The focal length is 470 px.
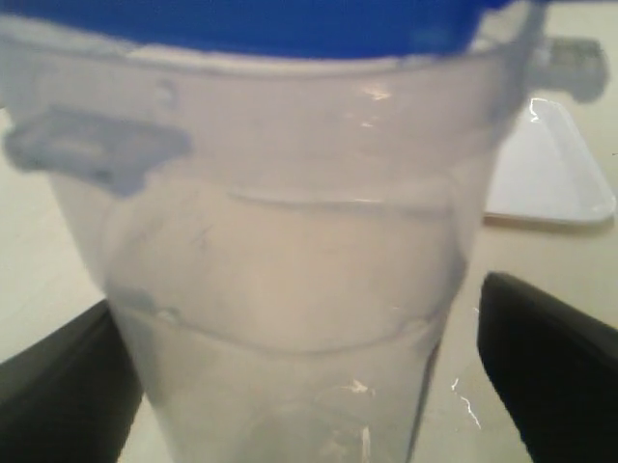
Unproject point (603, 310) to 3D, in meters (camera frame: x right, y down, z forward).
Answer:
(0.146, 0.049, 0.236)

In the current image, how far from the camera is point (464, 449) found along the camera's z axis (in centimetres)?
18.1

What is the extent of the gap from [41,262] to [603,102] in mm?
465

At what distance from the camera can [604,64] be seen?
510 mm

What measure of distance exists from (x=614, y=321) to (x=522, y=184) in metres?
0.118

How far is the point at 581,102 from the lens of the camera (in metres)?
0.432

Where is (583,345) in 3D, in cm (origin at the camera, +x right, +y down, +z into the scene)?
(4.7, 2.3, 8.2)

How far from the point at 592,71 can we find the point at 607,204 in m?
0.255

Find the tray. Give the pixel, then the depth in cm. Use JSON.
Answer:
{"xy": [550, 173], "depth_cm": 33.6}

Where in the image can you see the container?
(290, 288)

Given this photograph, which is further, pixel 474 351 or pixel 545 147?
pixel 545 147

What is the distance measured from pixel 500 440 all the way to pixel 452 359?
0.126 ft

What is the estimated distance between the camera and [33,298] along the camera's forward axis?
25.0 centimetres

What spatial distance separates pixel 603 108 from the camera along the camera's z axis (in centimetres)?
42.3

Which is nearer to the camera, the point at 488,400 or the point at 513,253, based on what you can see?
the point at 488,400

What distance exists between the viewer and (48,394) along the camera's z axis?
0.075 meters

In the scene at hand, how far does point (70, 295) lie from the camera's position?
251 mm

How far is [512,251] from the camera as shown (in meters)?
0.272

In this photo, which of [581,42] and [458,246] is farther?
[581,42]
